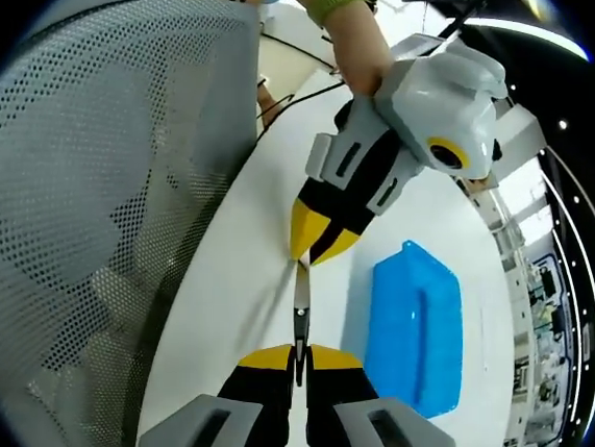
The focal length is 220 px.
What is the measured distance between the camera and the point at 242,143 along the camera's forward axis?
21.7 cm

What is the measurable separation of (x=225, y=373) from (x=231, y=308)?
0.047 meters

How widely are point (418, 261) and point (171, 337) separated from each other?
23.5 centimetres

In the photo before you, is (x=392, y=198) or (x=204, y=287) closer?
(x=204, y=287)

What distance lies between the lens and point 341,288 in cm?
19.3

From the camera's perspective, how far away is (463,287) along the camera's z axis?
33.7 centimetres

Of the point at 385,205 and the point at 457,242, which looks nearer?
the point at 385,205

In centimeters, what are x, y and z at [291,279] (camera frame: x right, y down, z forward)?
(-0.5, 4.5, 17.3)

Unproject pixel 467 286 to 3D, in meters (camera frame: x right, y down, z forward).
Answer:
(0.362, 0.126, 0.351)

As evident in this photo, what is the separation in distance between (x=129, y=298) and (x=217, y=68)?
0.639 feet

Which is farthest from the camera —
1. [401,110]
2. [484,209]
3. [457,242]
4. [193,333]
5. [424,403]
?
[484,209]

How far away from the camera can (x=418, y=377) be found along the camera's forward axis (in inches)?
6.93

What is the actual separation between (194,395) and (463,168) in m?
0.213

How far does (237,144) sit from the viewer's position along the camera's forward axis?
0.212 meters

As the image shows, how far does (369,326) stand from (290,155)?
7.99 inches

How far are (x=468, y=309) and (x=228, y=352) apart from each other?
438 mm

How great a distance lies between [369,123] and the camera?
12.9cm

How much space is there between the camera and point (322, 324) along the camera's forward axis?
166 mm

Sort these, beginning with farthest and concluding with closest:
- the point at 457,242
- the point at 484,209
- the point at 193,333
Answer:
1. the point at 484,209
2. the point at 457,242
3. the point at 193,333

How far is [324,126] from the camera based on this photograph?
33.0 centimetres

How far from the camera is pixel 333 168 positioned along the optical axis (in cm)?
13.8

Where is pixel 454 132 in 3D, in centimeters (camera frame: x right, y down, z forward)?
(7.4, -4.5, 7.8)

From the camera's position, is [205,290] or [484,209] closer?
[205,290]
